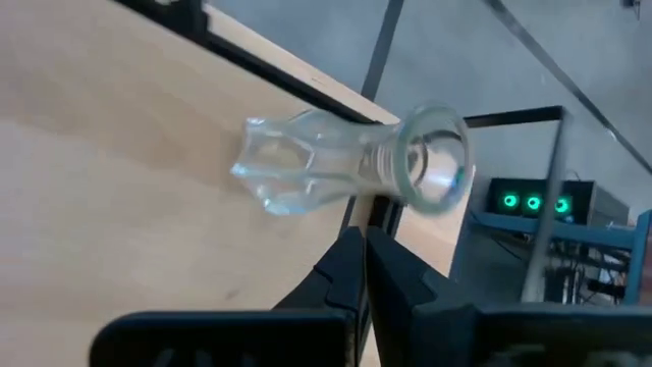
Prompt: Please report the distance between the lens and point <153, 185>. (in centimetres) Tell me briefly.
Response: The range from the camera to point <153, 185> is 17.4 cm.

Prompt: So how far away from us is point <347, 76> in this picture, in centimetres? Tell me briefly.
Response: Along the camera's viewing axis, point <347, 76> is 129.5 cm out.

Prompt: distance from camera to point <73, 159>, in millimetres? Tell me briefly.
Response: From the viewpoint of this photo, point <73, 159> is 156 mm away.

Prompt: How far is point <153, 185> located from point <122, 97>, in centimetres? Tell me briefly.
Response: The 3D distance between point <153, 185> and point <122, 97> comes to 4.6 cm.

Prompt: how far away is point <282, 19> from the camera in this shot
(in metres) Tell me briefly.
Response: Point <282, 19> lies at roughly 1.135 m from the camera.

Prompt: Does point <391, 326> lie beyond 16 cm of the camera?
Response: No.

